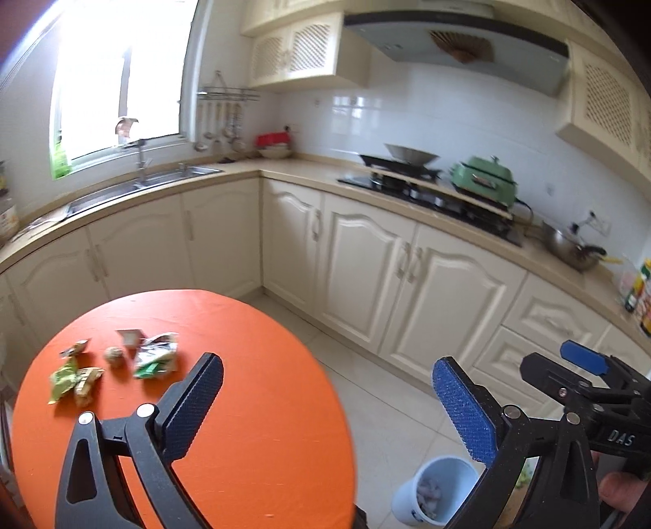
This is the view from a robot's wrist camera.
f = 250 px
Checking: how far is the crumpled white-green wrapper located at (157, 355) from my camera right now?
31 centimeters
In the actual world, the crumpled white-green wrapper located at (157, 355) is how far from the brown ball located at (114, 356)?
9 centimeters
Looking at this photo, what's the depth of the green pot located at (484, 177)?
80 centimeters
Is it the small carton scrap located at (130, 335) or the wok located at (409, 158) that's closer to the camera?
The small carton scrap
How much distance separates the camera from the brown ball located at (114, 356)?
30 centimeters
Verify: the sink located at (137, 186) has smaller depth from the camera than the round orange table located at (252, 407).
No
